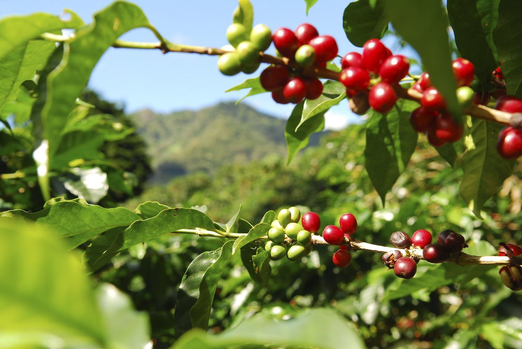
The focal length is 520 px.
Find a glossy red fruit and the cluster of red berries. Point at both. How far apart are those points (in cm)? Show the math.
Glossy red fruit: pixel (373, 55), depth ≈ 20.8 cm
Cluster of red berries: pixel (302, 55), depth ≈ 20.4 cm
Gap across the image ≈ 2.9 cm
Depth gap = 20.8 − 20.4 = 0.4 cm
Straight-line distance = √(gap across the image² + depth gap²) = √(2.9² + 0.4²) = 2.9 cm
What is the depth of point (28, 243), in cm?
12.8
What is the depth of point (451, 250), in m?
0.228
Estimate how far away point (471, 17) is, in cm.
25.3
